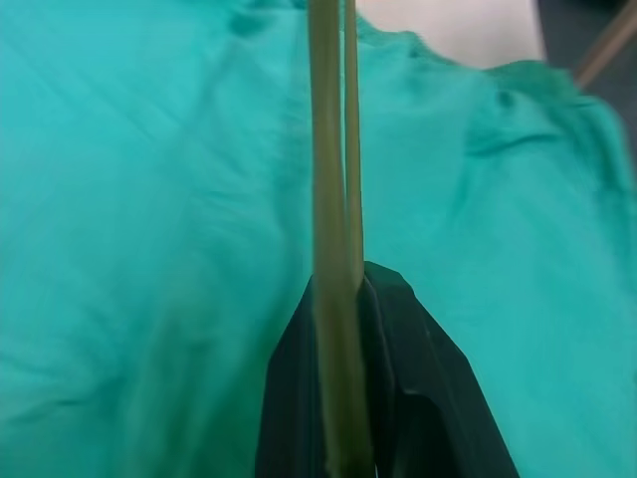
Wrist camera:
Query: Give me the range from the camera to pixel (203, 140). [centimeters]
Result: approx. 16.2cm
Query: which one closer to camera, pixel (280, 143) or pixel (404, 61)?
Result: pixel (280, 143)
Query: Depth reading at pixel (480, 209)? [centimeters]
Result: approx. 17.0cm
